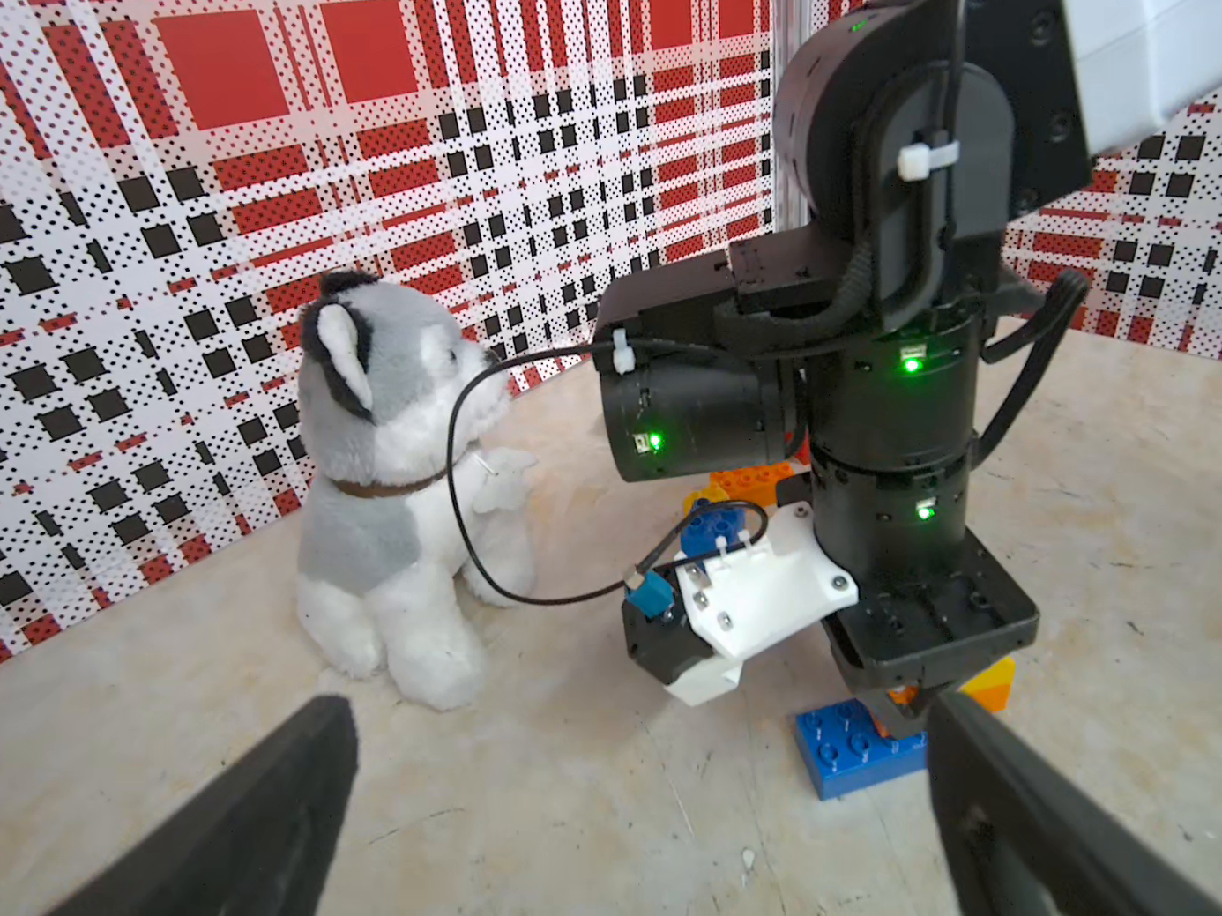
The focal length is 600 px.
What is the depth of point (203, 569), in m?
0.49
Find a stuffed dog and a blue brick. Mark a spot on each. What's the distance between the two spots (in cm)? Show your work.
Stuffed dog: at (391, 362), depth ~ 30.9 cm
Blue brick: at (850, 759), depth ~ 29.0 cm
Gap across the image ~ 29.4 cm
Depth gap = 30.9 - 29.0 = 1.9 cm
Distance = sqrt(gap across the image**2 + depth gap**2) = sqrt(29.4**2 + 1.9**2) = 29.5 cm
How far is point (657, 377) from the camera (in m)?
0.19
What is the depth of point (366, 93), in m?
0.52
